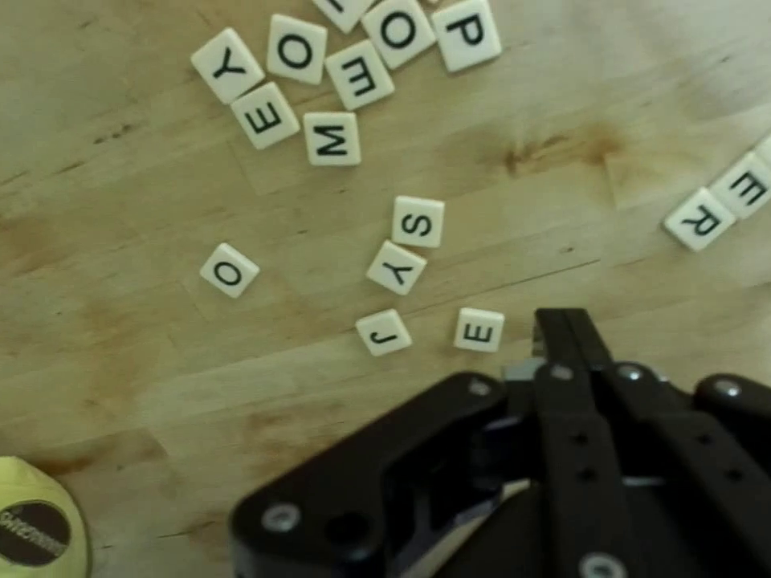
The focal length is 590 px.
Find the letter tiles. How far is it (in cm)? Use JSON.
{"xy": [419, 221], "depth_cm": 22.8}
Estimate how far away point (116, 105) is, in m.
0.216
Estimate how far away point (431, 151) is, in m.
0.215
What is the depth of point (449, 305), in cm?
24.8
